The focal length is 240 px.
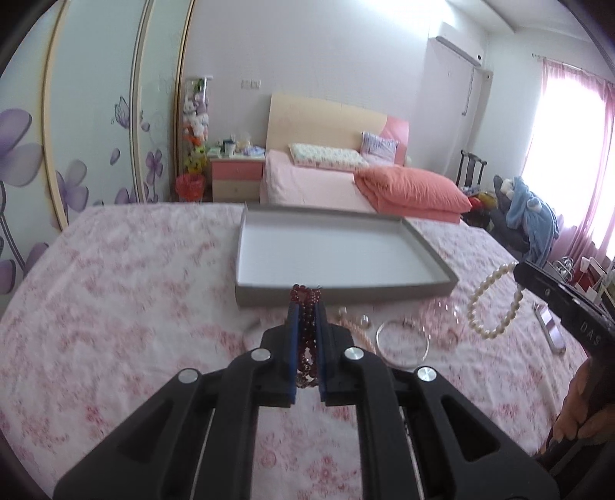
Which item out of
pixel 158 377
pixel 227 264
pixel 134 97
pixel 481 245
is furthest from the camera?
pixel 134 97

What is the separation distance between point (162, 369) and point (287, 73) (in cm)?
234.5

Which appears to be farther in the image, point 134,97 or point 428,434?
point 134,97

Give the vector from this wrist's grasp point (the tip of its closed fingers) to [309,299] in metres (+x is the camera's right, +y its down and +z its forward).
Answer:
(0.002, -0.008, 0.000)

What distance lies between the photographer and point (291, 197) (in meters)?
1.304

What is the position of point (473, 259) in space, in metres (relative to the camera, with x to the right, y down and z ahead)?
(0.387, 0.020, 0.450)

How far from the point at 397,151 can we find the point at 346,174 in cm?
91.5

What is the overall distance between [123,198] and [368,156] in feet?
6.779

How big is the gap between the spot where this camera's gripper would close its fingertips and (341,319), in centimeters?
15.6

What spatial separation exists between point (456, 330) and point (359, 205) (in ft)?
3.843

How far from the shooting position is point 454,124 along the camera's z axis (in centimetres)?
227.2

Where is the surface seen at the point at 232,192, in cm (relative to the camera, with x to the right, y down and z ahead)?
(-65.3, -51.7, 196.0)

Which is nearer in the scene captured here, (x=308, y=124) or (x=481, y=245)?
(x=481, y=245)

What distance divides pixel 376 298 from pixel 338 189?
1.319m

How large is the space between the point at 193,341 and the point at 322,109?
226.6cm

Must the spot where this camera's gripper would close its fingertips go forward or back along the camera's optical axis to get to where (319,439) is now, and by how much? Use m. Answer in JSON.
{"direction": "forward", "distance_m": 0.023}

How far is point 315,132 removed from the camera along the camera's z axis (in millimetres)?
2060

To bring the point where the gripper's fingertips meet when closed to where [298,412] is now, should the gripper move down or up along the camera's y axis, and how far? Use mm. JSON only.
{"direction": "down", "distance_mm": 108}

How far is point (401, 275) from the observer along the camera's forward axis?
14.12 inches

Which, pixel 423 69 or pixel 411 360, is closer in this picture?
pixel 411 360

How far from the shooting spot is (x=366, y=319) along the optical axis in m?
0.266

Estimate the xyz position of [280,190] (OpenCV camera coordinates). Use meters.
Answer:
(-0.160, -0.360, 1.372)

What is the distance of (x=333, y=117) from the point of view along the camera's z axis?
2007mm

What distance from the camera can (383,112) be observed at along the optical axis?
2106mm

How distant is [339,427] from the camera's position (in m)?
0.165

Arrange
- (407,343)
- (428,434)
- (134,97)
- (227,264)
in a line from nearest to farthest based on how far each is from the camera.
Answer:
(428,434) < (407,343) < (227,264) < (134,97)

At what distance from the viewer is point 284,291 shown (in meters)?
0.257
